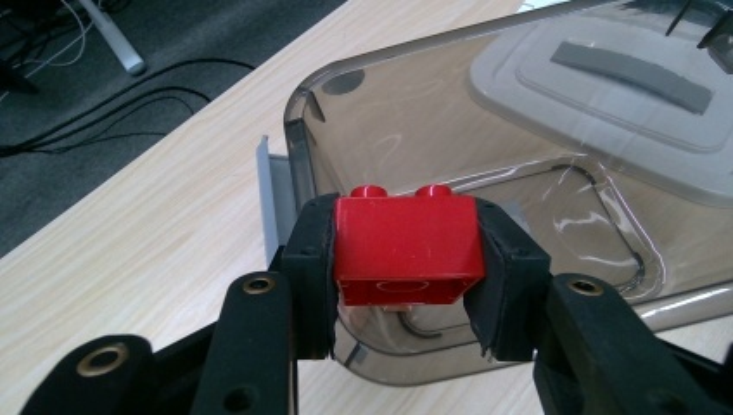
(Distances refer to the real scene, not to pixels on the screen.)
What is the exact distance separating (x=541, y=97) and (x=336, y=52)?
0.692 feet

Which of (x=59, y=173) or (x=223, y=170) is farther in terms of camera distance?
(x=59, y=173)

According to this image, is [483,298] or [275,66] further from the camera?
[275,66]

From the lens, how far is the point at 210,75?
1.340 m

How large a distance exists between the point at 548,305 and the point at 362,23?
0.412 meters

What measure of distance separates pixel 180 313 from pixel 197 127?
0.187m

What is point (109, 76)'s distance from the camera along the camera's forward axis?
4.598 ft

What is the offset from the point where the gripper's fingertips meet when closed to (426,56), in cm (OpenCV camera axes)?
(2.4, -9.1, 9.4)

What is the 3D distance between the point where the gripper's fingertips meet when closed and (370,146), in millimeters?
153

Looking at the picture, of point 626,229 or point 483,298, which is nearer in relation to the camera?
point 483,298

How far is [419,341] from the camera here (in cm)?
25.3

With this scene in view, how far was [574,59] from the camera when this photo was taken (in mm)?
335

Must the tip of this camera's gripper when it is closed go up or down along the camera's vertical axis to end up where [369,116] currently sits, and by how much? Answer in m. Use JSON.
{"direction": "up", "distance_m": 0.064}

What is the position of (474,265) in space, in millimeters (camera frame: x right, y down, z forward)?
(25, 13, 86)

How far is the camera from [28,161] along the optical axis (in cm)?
125.1

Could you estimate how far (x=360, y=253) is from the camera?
86 millimetres

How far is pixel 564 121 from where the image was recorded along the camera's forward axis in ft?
1.015

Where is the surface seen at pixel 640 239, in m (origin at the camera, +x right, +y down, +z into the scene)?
(0.196, 0.023, 0.266)

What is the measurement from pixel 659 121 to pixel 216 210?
0.372 m

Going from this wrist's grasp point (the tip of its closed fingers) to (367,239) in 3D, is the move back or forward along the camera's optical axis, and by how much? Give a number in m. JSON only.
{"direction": "back", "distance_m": 0.026}

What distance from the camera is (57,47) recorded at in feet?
5.014

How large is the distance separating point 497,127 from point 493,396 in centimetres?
21.3

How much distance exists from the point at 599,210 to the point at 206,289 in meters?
0.306

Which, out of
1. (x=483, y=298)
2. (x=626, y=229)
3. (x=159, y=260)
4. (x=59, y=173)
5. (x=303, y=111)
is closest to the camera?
(x=483, y=298)

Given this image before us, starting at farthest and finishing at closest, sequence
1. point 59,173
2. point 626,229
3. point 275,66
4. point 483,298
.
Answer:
point 59,173, point 275,66, point 626,229, point 483,298

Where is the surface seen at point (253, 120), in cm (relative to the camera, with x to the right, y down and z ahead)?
(-11.1, -8.6, 37.0)

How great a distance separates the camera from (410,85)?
22.3 cm
